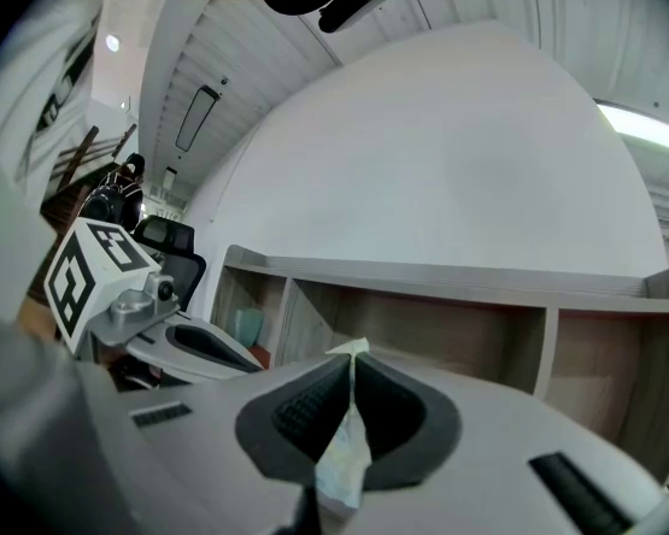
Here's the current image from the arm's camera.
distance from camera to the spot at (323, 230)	454 millimeters
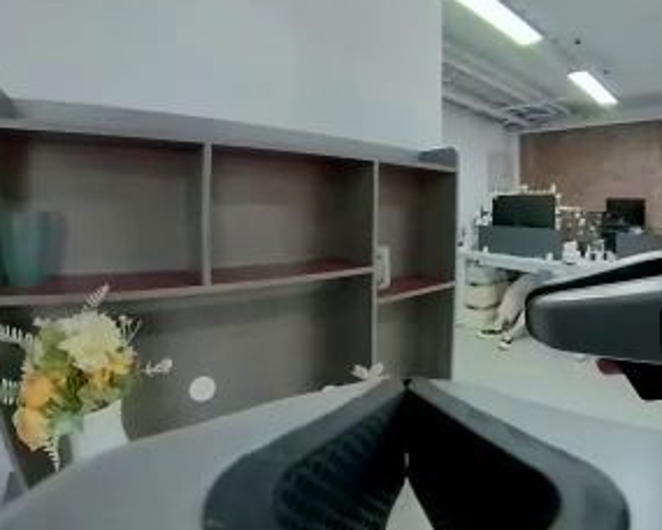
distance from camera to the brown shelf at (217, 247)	633 millimeters
